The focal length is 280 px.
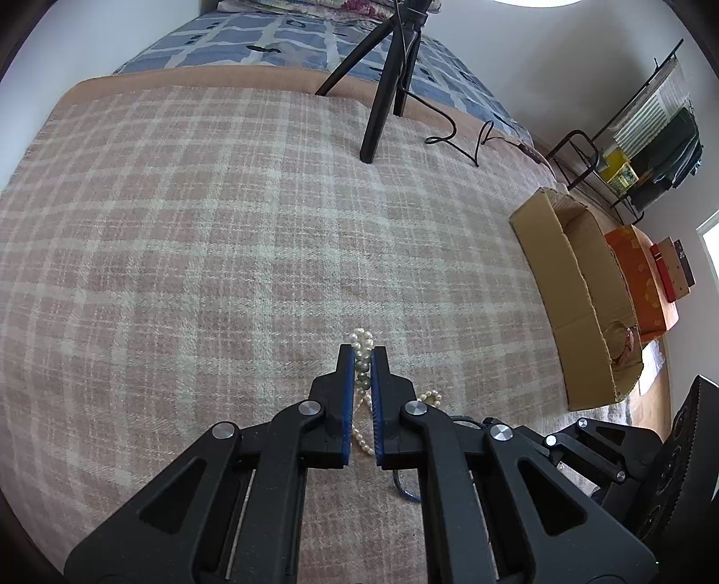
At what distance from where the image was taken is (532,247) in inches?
10.72

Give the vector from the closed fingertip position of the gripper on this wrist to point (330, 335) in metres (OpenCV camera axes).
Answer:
(-0.019, -0.002, 0.044)

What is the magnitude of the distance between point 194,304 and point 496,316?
23.9 centimetres

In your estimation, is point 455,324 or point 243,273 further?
point 455,324

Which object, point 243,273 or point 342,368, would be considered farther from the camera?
point 243,273

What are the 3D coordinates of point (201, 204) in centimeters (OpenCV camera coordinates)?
(-12.1, -6.0, 18.1)

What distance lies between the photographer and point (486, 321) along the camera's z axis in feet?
0.729

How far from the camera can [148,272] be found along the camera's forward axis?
14.6cm

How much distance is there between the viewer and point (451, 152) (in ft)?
1.075

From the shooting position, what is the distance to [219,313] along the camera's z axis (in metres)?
0.155

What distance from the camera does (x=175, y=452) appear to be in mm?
110

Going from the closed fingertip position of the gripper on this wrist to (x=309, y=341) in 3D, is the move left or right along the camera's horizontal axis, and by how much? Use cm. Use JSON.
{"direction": "left", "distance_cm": 3.1}

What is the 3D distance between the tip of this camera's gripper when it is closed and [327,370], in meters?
0.043

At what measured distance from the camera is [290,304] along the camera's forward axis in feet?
0.573

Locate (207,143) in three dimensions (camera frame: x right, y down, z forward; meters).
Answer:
(-0.143, -0.131, 0.206)

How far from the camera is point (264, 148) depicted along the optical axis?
225 millimetres

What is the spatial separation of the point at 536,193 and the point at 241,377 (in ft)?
1.085

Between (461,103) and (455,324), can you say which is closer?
(455,324)

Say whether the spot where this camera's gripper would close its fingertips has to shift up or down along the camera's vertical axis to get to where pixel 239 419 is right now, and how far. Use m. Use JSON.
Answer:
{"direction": "down", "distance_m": 0.043}

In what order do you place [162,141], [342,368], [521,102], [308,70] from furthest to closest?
[521,102] → [308,70] → [162,141] → [342,368]

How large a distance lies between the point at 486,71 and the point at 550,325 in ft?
5.459

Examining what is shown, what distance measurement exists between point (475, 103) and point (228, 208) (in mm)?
638

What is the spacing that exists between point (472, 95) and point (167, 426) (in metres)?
0.872

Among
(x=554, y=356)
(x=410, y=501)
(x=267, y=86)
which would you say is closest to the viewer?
(x=410, y=501)

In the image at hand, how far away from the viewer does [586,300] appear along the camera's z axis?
20.5cm

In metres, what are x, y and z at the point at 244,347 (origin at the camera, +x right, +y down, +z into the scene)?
(-0.070, 0.038, 0.153)

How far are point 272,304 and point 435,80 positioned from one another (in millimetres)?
673
